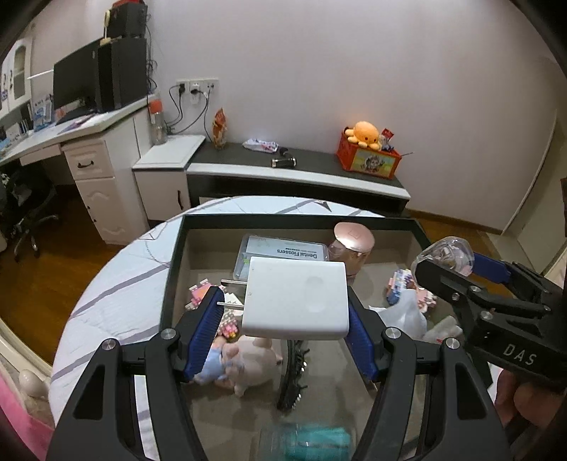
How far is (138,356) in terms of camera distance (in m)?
0.06

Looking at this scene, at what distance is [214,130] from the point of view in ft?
3.43

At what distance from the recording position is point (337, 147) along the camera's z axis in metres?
1.24

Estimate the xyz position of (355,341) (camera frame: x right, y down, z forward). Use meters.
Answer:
(0.033, 0.047, 0.082)

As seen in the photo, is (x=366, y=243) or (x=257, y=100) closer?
(x=366, y=243)

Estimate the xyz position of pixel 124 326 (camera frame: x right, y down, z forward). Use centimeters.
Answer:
(-14.8, 8.9, 15.8)

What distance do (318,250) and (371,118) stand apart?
1.24 m

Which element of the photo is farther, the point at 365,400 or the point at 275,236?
the point at 275,236

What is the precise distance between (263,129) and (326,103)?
1.307 feet

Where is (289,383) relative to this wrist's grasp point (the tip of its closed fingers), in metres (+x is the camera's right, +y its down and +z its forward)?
(0.009, 0.083, 0.012)

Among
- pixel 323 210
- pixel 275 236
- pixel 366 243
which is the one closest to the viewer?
pixel 366 243

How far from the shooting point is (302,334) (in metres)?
0.09

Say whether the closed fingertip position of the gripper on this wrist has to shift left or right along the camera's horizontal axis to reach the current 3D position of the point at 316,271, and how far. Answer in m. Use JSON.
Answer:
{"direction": "right", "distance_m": 0.019}

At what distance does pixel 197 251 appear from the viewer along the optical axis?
0.22 metres

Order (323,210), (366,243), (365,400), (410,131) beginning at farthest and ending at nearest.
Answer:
1. (410,131)
2. (323,210)
3. (366,243)
4. (365,400)

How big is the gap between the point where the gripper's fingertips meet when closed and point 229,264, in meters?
0.11

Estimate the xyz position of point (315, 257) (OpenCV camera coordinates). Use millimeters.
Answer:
(37, 24, 209)

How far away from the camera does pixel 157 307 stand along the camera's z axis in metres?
0.18

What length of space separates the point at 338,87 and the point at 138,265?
1.23 meters

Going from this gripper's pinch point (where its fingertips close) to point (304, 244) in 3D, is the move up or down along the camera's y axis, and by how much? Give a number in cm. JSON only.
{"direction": "up", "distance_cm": 2.4}

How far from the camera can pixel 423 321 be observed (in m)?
0.16

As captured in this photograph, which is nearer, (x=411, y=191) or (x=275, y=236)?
(x=275, y=236)

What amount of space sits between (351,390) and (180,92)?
1.36 meters

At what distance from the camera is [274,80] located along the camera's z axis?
95.1cm

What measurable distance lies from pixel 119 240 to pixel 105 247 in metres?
0.13

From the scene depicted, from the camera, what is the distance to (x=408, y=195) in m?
1.05

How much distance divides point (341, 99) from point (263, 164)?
1.955ft
